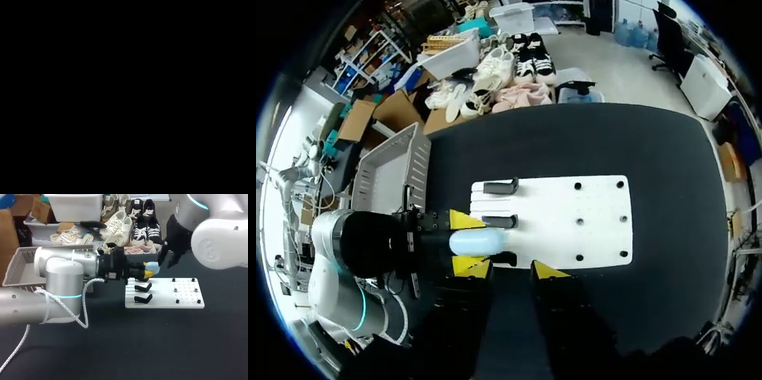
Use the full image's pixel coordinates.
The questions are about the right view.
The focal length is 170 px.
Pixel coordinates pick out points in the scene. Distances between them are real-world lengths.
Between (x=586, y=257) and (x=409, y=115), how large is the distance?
1.585 metres

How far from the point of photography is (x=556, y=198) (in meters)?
0.281

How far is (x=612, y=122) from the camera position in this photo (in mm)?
288

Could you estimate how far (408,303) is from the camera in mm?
325

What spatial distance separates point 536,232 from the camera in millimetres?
278

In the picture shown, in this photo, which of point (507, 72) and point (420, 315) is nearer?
point (420, 315)

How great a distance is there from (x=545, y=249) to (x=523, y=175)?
14.0cm

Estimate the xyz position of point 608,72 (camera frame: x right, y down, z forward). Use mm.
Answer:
(996, -1308, 1151)

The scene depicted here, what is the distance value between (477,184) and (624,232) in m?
0.291

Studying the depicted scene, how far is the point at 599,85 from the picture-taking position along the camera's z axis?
44.98 inches

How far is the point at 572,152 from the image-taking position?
299 millimetres

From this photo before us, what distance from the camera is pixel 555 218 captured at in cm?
27.5

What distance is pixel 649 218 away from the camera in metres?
0.232

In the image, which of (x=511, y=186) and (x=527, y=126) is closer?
(x=511, y=186)

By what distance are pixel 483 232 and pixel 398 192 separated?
0.425 metres

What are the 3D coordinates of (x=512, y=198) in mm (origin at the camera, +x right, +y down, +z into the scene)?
(0, -1, 302)
